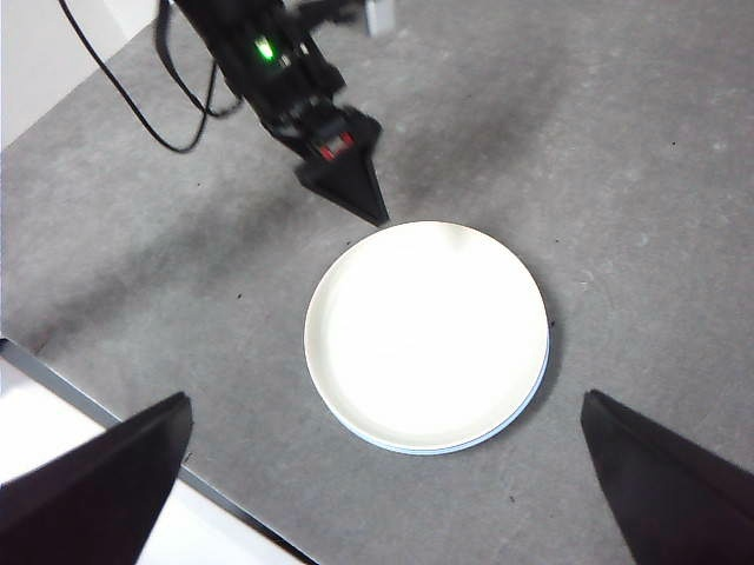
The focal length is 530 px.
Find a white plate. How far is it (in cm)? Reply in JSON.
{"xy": [424, 331], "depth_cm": 46.6}
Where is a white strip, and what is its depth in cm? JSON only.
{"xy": [35, 431], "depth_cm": 49.0}
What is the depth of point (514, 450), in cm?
40.8
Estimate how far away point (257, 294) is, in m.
0.52
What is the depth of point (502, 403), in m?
0.41
